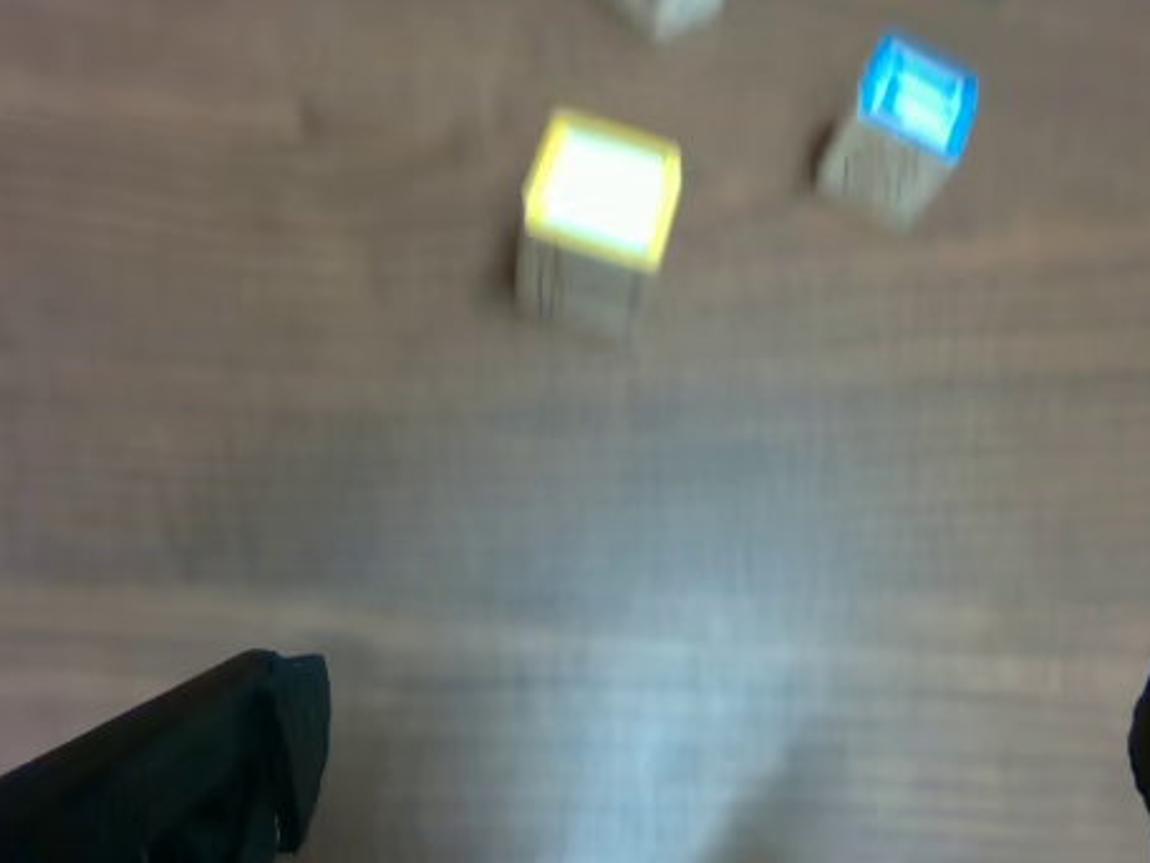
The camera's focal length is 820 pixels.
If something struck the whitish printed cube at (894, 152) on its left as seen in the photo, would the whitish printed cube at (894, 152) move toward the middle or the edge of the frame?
the edge
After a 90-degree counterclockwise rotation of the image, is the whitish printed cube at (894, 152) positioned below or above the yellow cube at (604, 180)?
above
